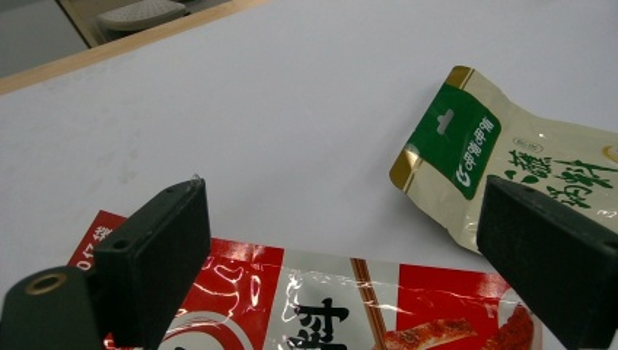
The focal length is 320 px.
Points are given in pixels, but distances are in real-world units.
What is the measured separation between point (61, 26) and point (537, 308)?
1.461 meters

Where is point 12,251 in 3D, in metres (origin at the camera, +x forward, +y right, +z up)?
(0.191, -0.181, -0.047)

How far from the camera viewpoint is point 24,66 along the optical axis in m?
1.083

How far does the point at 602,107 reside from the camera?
22.1cm

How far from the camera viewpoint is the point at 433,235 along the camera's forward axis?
172mm

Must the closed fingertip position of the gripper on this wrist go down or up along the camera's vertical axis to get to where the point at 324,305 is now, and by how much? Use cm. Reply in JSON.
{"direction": "down", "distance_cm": 5.3}

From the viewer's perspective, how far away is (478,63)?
10.46 inches

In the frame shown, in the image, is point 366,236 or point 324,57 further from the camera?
point 324,57

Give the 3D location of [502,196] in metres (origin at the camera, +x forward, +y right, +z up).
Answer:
(0.086, 0.053, -0.006)

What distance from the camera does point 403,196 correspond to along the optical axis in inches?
7.50

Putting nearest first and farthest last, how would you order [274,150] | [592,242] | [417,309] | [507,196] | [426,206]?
[592,242]
[507,196]
[417,309]
[426,206]
[274,150]

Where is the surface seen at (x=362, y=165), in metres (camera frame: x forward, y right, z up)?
(0.208, 0.035, 0.006)

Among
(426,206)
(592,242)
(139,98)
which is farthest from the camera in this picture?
(139,98)

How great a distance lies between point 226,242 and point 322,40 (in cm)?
22.9

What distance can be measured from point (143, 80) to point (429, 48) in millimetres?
266

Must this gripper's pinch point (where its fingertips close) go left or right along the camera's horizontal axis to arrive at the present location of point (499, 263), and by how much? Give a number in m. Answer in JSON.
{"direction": "right", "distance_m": 0.044}

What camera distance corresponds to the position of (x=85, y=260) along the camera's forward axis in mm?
154

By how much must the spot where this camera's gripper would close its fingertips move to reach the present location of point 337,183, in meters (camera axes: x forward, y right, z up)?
(0.087, 0.008, 0.002)

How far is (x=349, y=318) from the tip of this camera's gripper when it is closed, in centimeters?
6.2

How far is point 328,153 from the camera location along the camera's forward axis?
218mm

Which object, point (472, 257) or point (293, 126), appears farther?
point (293, 126)

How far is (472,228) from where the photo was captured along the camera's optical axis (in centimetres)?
16.5

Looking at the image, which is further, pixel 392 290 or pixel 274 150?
pixel 274 150

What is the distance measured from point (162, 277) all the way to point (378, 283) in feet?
0.338

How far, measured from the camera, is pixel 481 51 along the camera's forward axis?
0.276 meters

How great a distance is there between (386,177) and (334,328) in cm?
9.9
